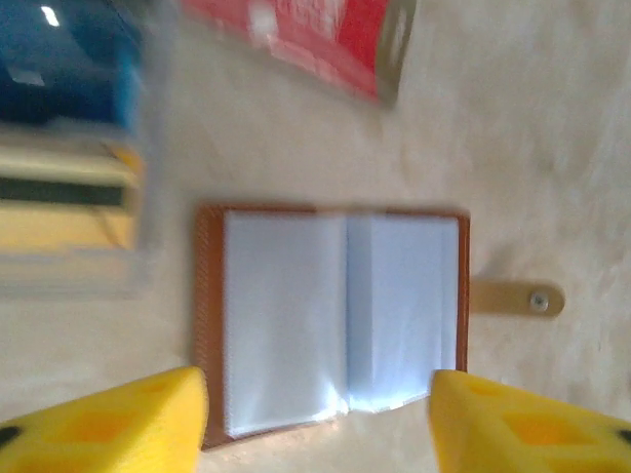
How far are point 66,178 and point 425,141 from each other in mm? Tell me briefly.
Looks like 184 mm.
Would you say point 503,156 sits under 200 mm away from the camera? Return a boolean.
false
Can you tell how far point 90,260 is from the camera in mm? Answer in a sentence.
It's 147 mm away.
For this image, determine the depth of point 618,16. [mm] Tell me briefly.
Estimated at 331 mm.
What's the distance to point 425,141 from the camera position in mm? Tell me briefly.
232 mm or so.
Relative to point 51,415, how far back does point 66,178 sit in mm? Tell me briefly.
Close to 44 mm.
